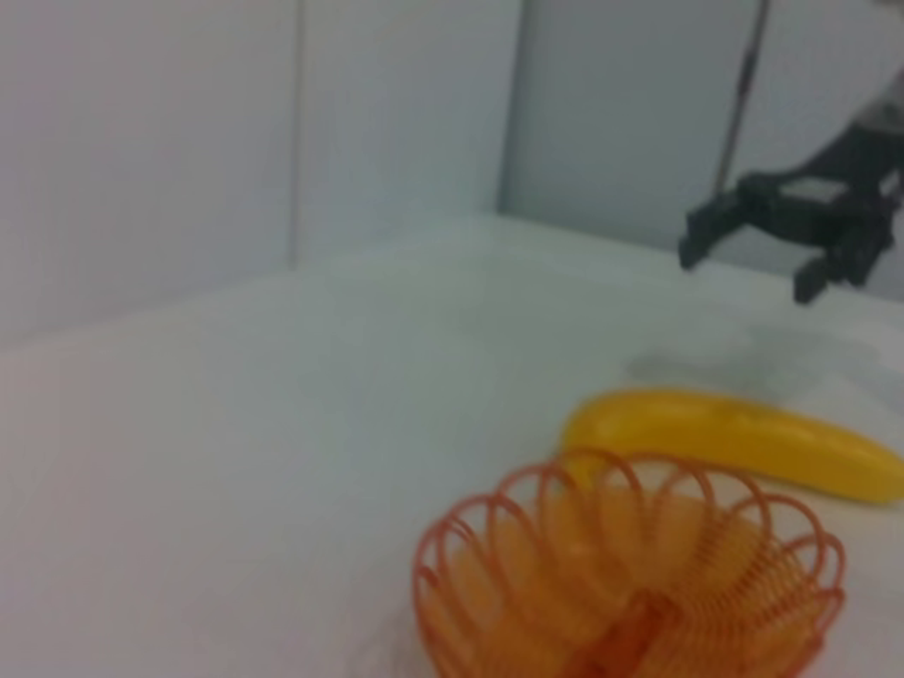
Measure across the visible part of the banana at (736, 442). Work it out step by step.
Actual size ≈ 3.9 cm
Endpoints: (732, 467), (743, 401)
Apparent size = √((743 - 732)² + (467 - 401)²) = 67 px
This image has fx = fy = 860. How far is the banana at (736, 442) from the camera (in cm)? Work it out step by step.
Depth = focal length · actual size / apparent size = 860 · 3.9 / 67 = 50.1 cm
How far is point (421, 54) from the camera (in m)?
0.846
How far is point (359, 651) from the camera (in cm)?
34.2
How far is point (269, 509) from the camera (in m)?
0.431
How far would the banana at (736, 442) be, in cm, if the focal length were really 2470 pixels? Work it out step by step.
Depth = focal length · actual size / apparent size = 2470 · 3.9 / 67 = 143.8 cm
